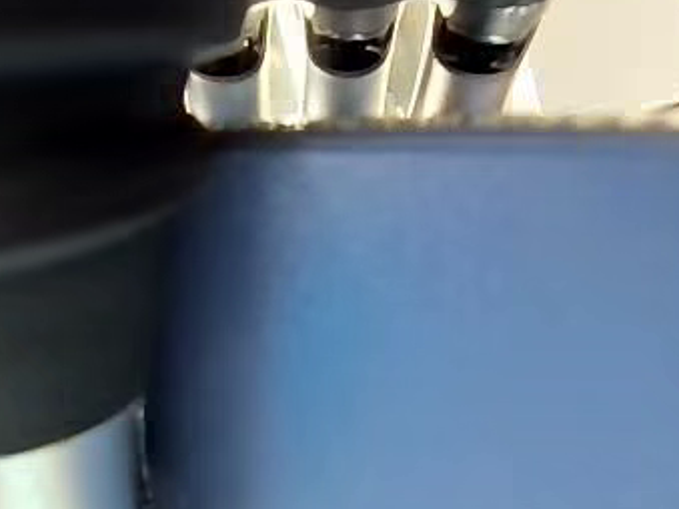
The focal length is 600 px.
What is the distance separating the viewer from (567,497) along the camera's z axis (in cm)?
6.4

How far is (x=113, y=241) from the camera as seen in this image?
58mm

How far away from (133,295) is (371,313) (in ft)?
0.087

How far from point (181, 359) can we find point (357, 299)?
25mm

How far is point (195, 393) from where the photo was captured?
0.245 ft

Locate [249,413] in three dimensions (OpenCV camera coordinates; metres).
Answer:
(-0.011, 0.020, 0.073)

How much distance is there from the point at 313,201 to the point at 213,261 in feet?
0.048

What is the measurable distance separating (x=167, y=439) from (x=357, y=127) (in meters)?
0.048

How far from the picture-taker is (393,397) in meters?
0.067

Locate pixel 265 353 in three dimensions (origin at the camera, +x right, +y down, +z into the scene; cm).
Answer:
(-0.9, 1.2, 7.0)

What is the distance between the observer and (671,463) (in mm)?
61

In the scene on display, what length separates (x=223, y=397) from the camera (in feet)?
0.240

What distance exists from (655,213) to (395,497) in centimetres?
4.0

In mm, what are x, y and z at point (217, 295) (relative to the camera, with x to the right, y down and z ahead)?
(-14, 5, 70)

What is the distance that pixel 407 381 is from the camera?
0.216ft

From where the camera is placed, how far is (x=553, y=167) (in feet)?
0.192

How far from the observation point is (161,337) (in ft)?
0.244

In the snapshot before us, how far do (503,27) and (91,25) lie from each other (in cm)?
7.3
